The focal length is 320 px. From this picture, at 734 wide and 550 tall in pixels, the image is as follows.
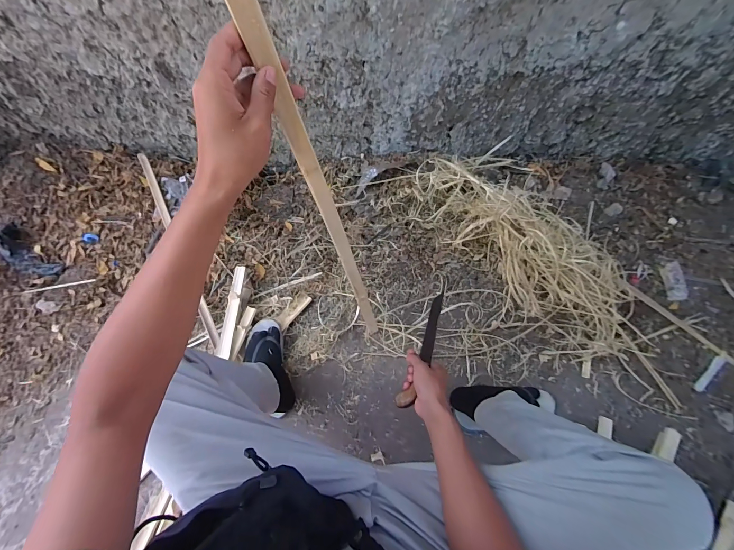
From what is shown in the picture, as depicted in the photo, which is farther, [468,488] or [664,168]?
[664,168]

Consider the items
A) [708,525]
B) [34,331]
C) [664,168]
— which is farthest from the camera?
[664,168]

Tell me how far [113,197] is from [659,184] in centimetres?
170.8

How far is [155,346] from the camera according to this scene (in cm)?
30.9

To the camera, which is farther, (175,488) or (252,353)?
(252,353)

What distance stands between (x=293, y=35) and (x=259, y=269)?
594mm

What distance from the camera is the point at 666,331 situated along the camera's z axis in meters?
0.903

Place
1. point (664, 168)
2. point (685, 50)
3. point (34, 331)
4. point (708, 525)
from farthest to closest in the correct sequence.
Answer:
1. point (664, 168)
2. point (34, 331)
3. point (685, 50)
4. point (708, 525)

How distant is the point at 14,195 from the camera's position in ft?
3.152

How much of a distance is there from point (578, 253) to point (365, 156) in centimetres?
67.6

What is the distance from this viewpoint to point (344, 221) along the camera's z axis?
100.9 centimetres

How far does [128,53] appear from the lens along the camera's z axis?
2.466ft

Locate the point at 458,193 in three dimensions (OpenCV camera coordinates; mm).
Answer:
(252, -224, 880)

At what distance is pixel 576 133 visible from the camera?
0.947 meters

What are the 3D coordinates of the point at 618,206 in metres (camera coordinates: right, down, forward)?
(0.768, -0.209, 0.973)

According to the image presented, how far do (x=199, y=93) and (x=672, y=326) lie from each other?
122.4 centimetres

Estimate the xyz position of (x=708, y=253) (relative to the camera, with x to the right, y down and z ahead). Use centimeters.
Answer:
(102.6, -6.4, 95.6)

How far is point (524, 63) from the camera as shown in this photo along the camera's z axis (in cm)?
74.8

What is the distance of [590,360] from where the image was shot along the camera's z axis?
2.855 ft

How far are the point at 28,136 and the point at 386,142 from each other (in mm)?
1113

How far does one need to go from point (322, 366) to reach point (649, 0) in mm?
1090

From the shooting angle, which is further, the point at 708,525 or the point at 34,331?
the point at 34,331

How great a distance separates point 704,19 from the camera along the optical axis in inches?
26.32
